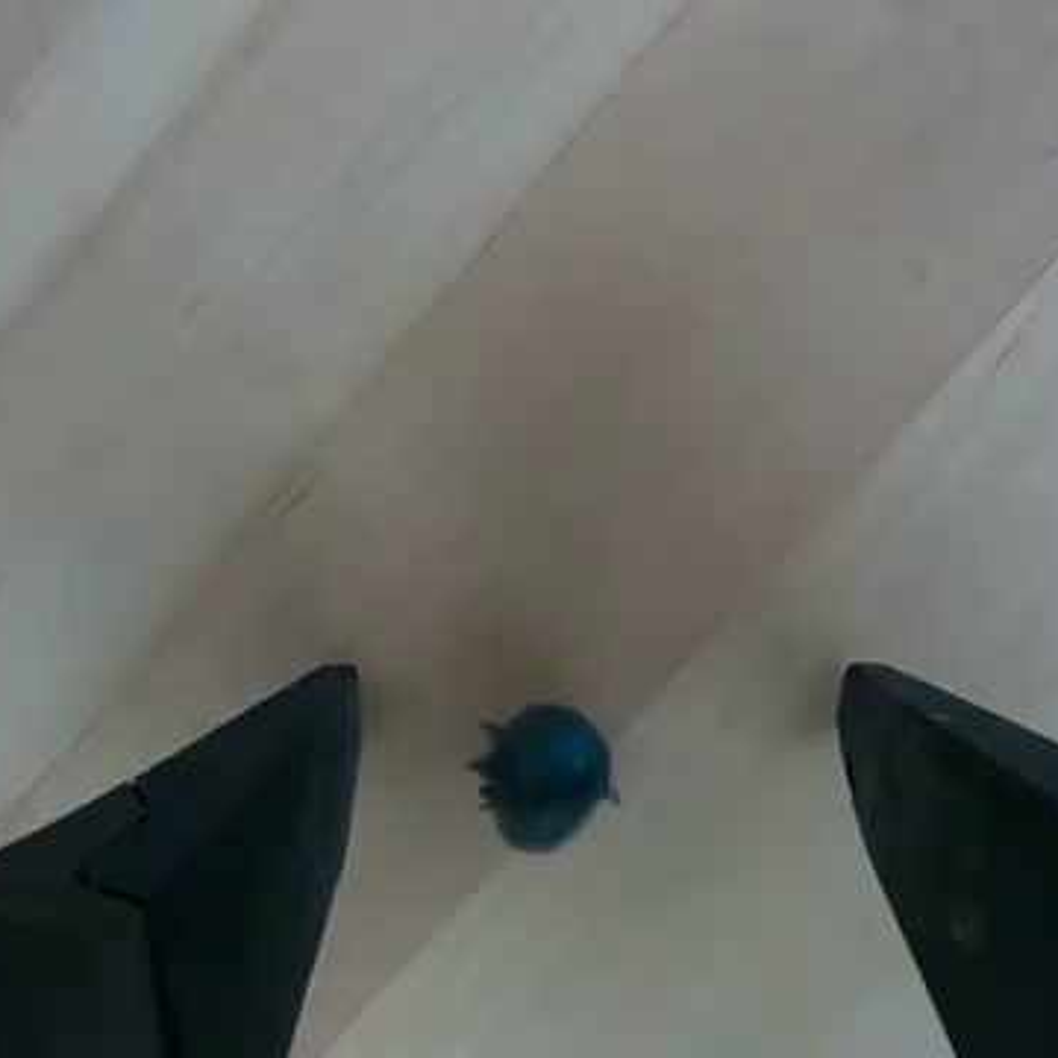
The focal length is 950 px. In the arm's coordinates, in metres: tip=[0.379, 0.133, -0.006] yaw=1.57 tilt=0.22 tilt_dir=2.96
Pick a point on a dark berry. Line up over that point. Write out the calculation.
Dark berry: at (548, 771)
Where the gripper would land: (575, 702)
Gap right in the picture: about -0.004 m
Gap up in the picture: about -0.007 m
Picture right, in the arm's axes = (cos(yaw), sin(yaw)) = (cos(1.57), sin(1.57)) = (0.001, 1.000)
Picture up, in the arm's axes = (-sin(yaw), cos(yaw)) = (-1.000, 0.001)
Move = gap right * picture right + gap up * picture up = -0.004 * (0.001, 1.000) + (-0.007) * (-1.000, 0.001) = (0.007, -0.004) m
Target = tip + move = (0.379, 0.133) + (0.007, -0.004) = (0.386, 0.129) m
Length of the move = sqrt(0.007^2 + (-0.004)^2) = 0.008 m
Lined up before the move (within 0.02 m)? 0.008 < 0.02, so yes
